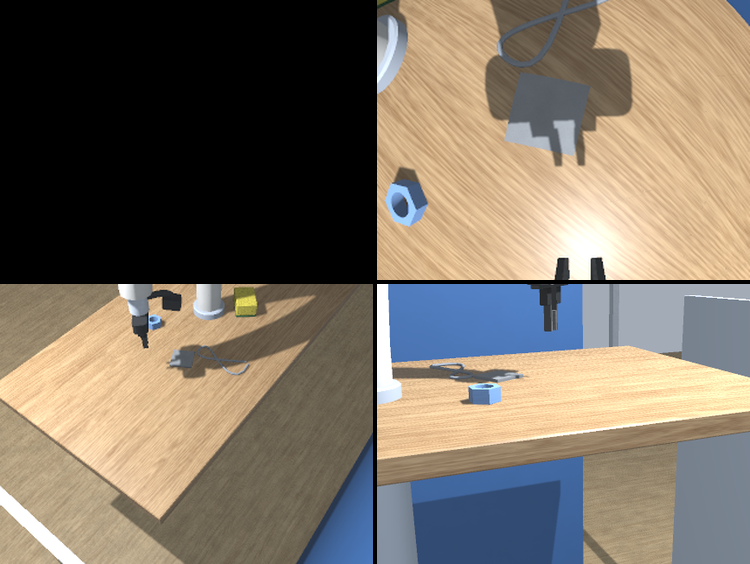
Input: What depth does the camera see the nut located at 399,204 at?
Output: Approximately 17.7 centimetres.
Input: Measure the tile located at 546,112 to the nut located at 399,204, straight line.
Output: Approximately 17.3 centimetres.
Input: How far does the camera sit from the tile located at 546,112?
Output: Approximately 17.2 centimetres.
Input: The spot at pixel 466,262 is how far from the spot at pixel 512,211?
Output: Approximately 7.9 centimetres.
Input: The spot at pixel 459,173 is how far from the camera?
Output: Approximately 18.1 centimetres.
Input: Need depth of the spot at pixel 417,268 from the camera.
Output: Approximately 18.6 centimetres.
